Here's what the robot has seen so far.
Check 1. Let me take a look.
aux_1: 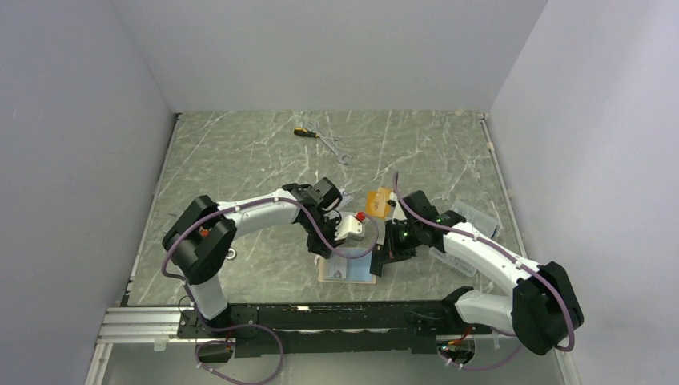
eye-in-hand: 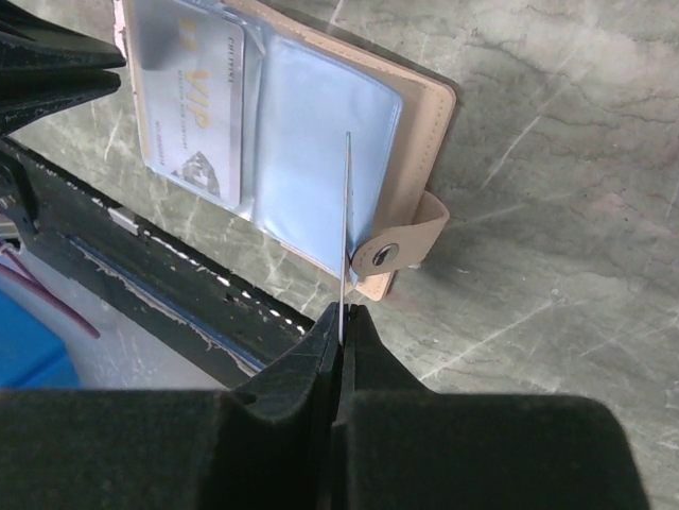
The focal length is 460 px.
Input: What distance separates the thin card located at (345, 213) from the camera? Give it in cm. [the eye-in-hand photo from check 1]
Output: The camera sees the thin card located at (345, 213) at a depth of 17.7cm.
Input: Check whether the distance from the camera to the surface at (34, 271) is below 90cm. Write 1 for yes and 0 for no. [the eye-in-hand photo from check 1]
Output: 1
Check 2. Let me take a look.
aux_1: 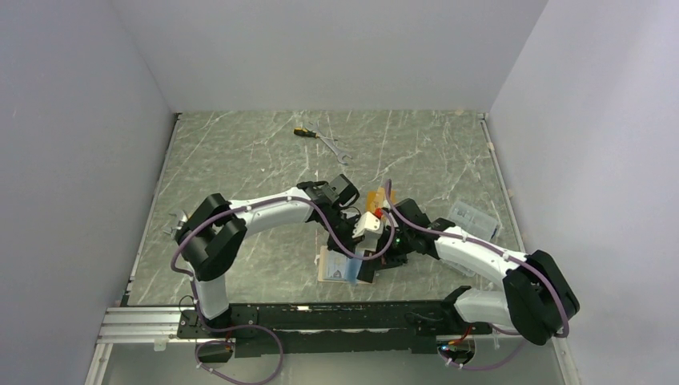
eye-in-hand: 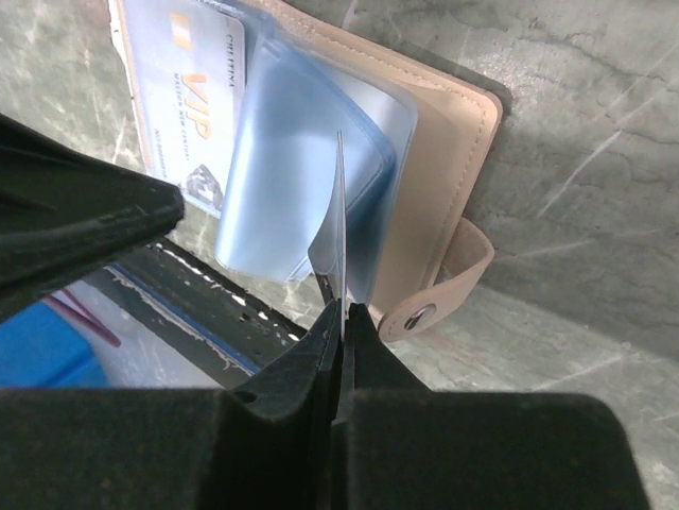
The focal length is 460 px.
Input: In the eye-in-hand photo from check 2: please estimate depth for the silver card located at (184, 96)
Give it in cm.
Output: The silver card located at (184, 96) has a depth from the camera of 17.6cm.
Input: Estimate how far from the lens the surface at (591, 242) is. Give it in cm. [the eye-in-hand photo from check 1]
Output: The camera is separated from the surface at (591, 242) by 14.8cm.
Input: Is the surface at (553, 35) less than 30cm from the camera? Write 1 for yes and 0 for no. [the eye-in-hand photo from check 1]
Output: 1
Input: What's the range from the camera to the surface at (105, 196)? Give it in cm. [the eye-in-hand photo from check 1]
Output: The picture puts the surface at (105, 196) at a depth of 32.9cm.
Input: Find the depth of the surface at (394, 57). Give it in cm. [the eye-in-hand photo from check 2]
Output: The surface at (394, 57) has a depth from the camera of 12.4cm.
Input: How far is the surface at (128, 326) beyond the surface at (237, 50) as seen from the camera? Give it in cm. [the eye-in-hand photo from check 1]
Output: The surface at (128, 326) is farther from the camera than the surface at (237, 50) by 23.8cm.
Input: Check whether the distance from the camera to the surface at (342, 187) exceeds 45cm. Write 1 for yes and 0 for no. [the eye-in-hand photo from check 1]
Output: 0
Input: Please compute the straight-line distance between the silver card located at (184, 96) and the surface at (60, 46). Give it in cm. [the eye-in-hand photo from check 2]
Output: The segment joining the silver card located at (184, 96) and the surface at (60, 46) has a length of 11.4cm.
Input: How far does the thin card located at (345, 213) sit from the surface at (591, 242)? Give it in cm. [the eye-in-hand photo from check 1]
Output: The direct distance between the surface at (591, 242) and the thin card located at (345, 213) works out to 8.7cm.
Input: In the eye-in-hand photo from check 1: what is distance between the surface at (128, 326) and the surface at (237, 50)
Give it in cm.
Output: The actual distance between the surface at (128, 326) and the surface at (237, 50) is close to 31.3cm.
